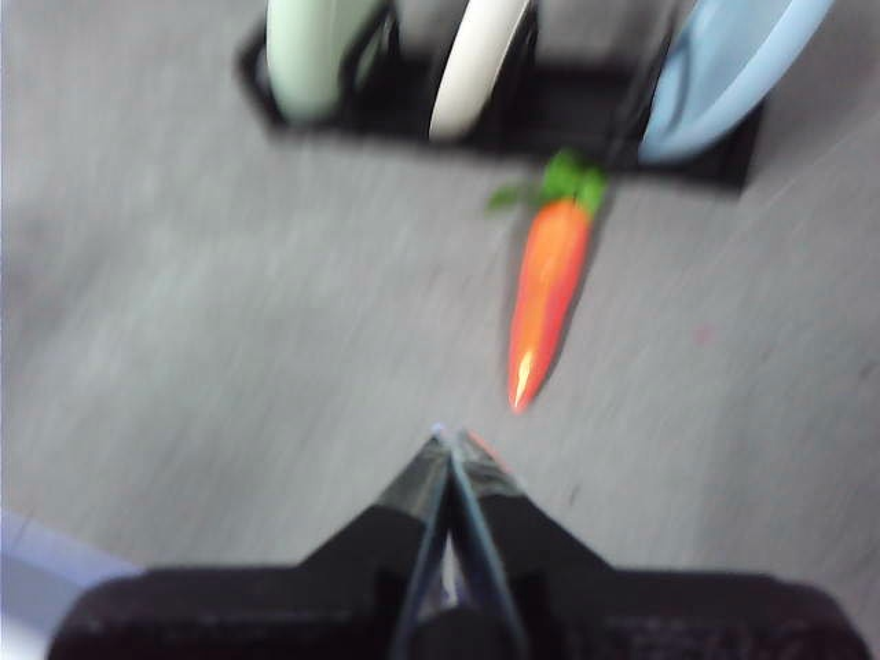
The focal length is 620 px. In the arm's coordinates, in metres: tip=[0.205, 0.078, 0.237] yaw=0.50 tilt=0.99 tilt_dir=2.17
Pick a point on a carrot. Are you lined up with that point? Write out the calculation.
Carrot: pixel (572, 189)
Where the gripper would land if lowered vertically: (507, 630)
Offset right in the picture ≈ 0.059 m
Offset up in the picture ≈ 0.269 m
Picture right, in the arm's axes = (cos(yaw), sin(yaw)) = (cos(0.50), sin(0.50)) = (0.878, 0.479)
Picture up, in the arm's axes = (-sin(yaw), cos(yaw)) = (-0.479, 0.878)
Move = offset right · picture right + offset up · picture up = 0.059 · (0.878, 0.479) + 0.269 · (-0.479, 0.878) = (-0.077, 0.264) m
Target = tip + move = (0.205, 0.078) + (-0.077, 0.264) = (0.128, 0.342) m
Length of the move = √((-0.077)² + 0.264²) = 0.275 m
Lined up (within 0.02 m)? 0.275 ≥ 0.02, so no
